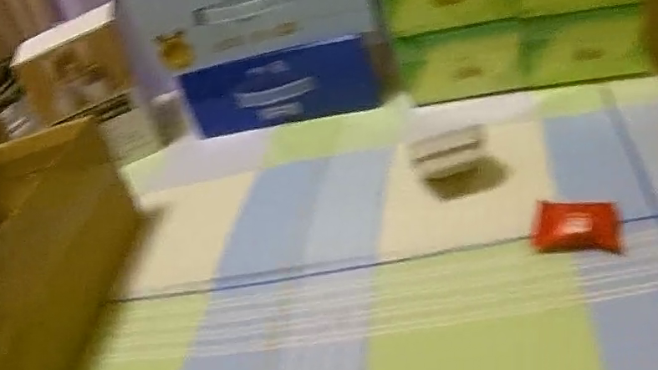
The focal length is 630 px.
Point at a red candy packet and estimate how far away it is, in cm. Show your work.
Pixel: (561, 225)
Edges: (533, 226), (620, 227)
Apparent size = √((620 - 533)² + (227 - 226)²) = 87 px
Physical size ≈ 6.5 cm
Distance from the camera = focal length × physical size / apparent size = 630 × 6.5 / 87 = 47.1 cm
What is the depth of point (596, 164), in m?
0.523
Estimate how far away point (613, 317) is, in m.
0.393
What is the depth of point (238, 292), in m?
0.496
